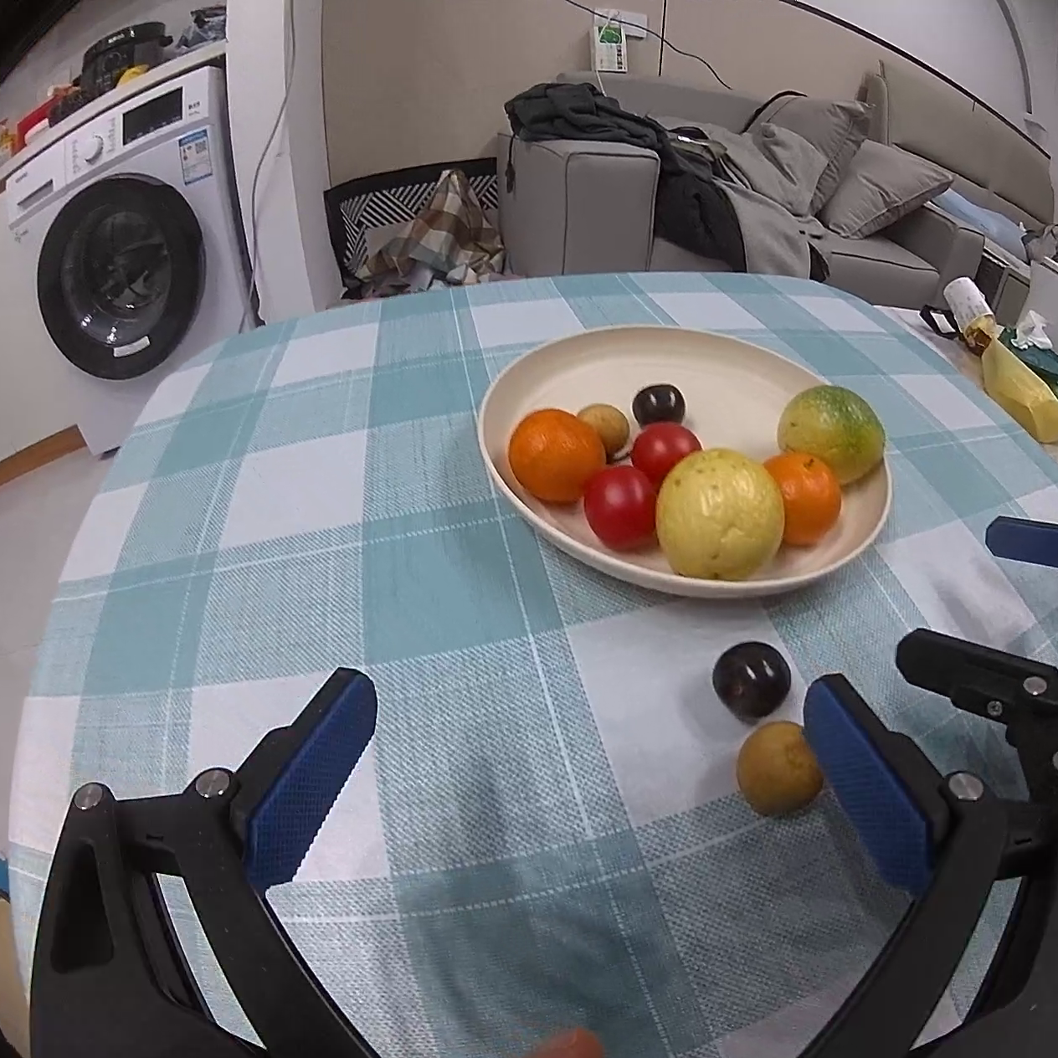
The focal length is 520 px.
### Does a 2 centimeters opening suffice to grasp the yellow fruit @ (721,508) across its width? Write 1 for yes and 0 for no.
0

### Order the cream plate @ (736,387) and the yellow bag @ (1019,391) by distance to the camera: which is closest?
the cream plate

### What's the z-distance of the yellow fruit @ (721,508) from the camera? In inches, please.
6.4 inches

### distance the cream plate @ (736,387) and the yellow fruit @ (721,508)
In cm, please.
15.5 centimeters

